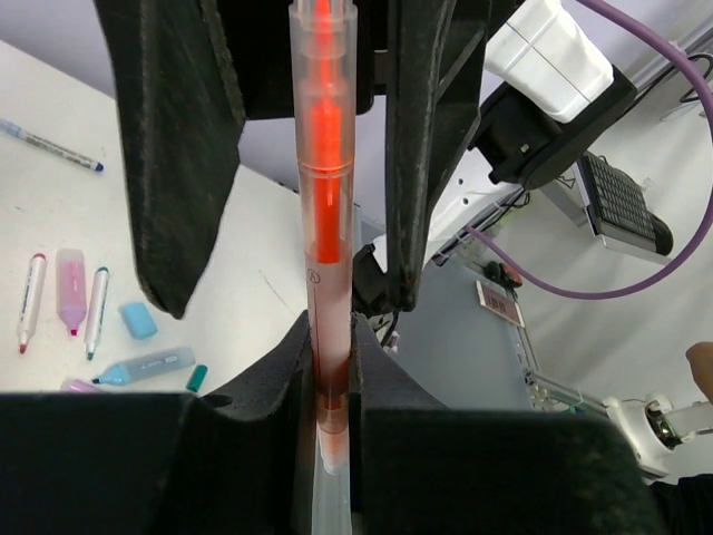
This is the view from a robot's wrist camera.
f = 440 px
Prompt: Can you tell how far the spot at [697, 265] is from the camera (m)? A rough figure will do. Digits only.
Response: 1.22

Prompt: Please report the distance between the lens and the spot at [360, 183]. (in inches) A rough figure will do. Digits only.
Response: 34

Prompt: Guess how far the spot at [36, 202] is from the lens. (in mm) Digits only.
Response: 494

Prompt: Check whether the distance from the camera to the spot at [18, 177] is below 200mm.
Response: No.

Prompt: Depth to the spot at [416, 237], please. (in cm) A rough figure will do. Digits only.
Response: 7

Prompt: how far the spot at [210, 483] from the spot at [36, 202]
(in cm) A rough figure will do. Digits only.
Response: 58

